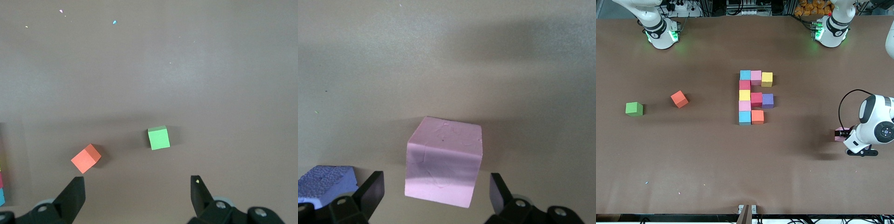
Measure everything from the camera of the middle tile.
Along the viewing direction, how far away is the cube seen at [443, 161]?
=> Somewhere near 15.3 centimeters.
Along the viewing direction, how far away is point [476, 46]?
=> Somewhere near 17.2 centimeters.
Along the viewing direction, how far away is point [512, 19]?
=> Somewhere near 16.0 centimeters.
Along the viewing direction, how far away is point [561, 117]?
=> Somewhere near 18.5 centimeters.
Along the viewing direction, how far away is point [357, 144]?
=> Somewhere near 23.1 centimeters.
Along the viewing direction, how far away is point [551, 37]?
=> Somewhere near 16.1 centimeters.
